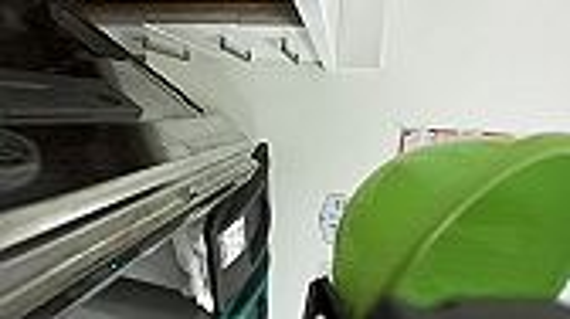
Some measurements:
Tell me how far into the scene the spot at pixel (422,69) sits, measured from the camera. [centimeters] Just the number.
112.1
Let me know the depth of the spot at pixel (229,100). [centimeters] Just the number.
124.5
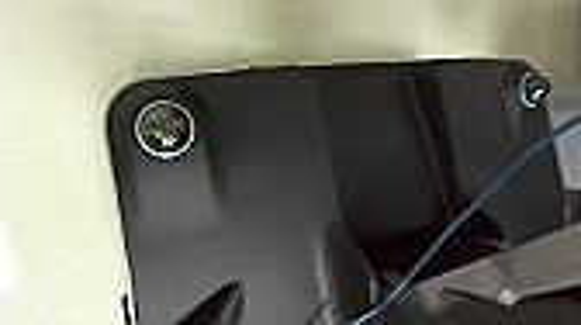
Tell me how far into the scene the spot at pixel (102,95) sits, measured from the camera. [centimeters] Just the number.
54.0
Let me know the depth of the spot at pixel (43,36). [centimeters] Just the number.
50.9
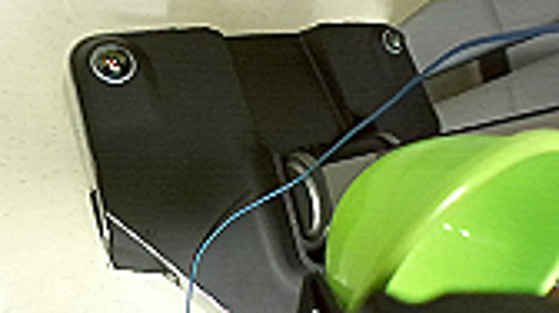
Tell me how far into the scene the spot at pixel (277,198) sits, measured from the camera. [centimeters] Just the number.
41.5
Let me know the depth of the spot at pixel (477,18). [centimeters] Just the number.
78.8
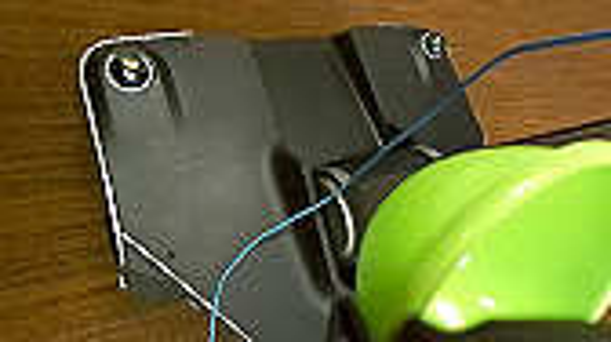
Tell me how far into the scene the spot at pixel (565,278) sits, measured from the camera. [centimeters] Just the number.
13.7
Let me know the depth of the spot at pixel (376,103). [centimeters] Just the number.
57.3
